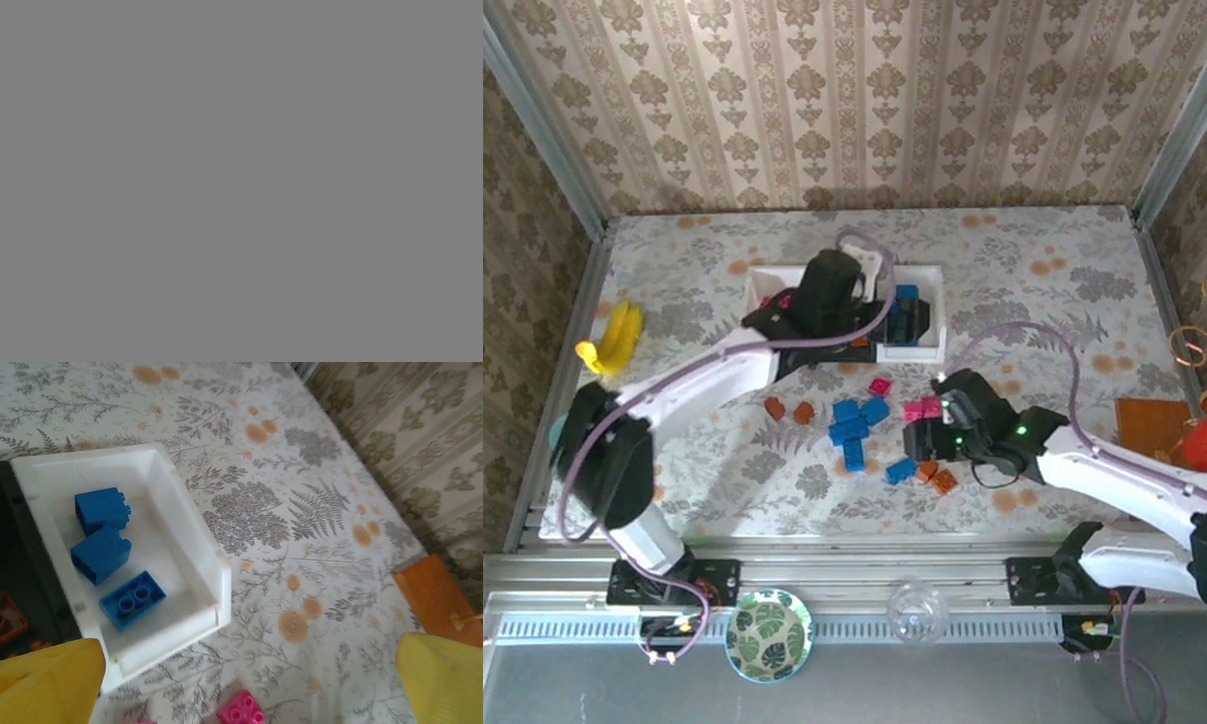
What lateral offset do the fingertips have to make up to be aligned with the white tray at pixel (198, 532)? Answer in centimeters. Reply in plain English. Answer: Roughly 4.3 cm to the left for the white tray at pixel (198, 532).
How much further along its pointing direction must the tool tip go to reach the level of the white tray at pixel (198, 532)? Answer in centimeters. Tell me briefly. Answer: 16.9 cm forward.
